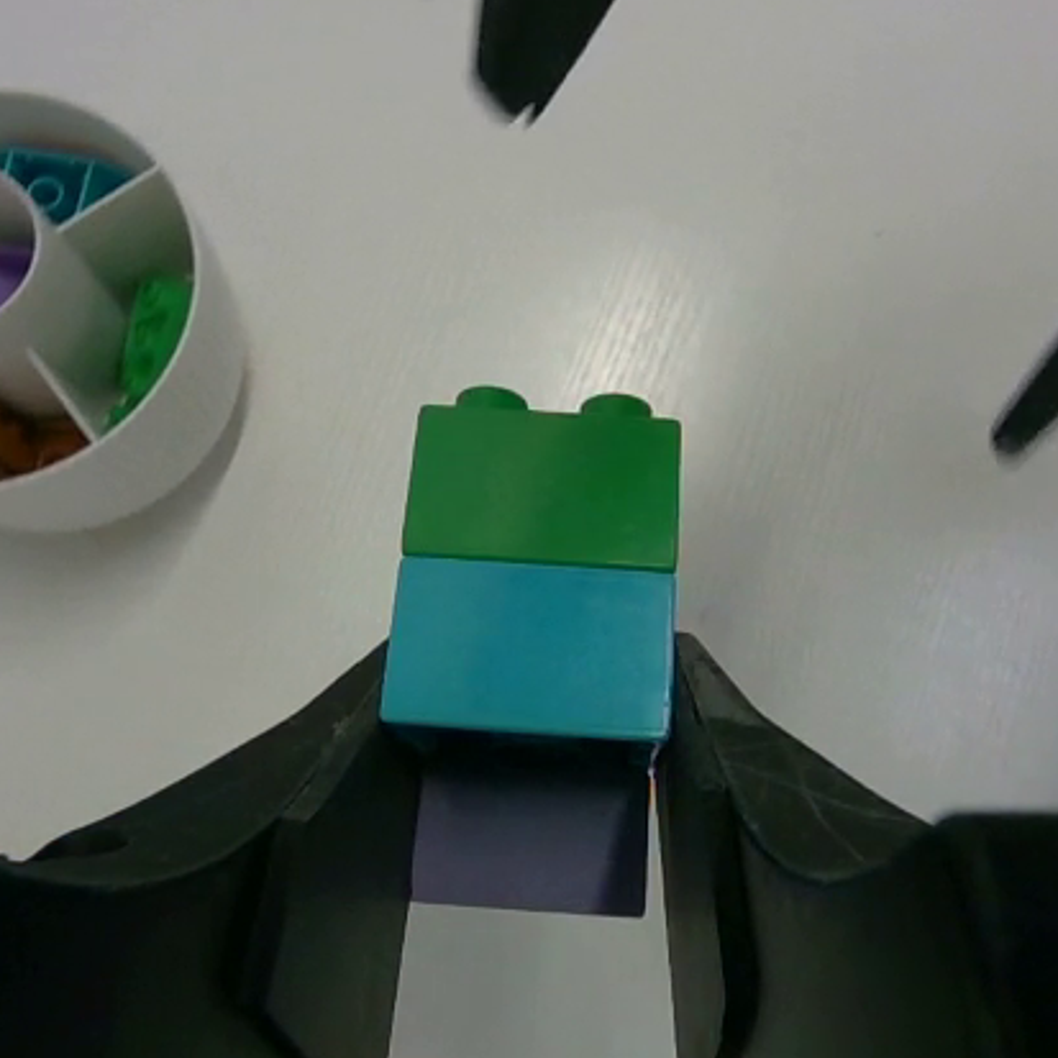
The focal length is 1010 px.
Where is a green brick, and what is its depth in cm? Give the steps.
Pixel: (518, 482)
Endpoints: (414, 470), (678, 485)
Size in the image = √((678 - 414)² + (485 - 470)²) = 264 px
Real size ≈ 3.1 cm
Distance from the camera = focal length × real size / size in the image = 1010 × 3.1 / 264 = 11.9 cm
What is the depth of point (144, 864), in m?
0.065
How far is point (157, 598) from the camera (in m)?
0.407
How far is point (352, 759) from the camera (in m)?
0.098
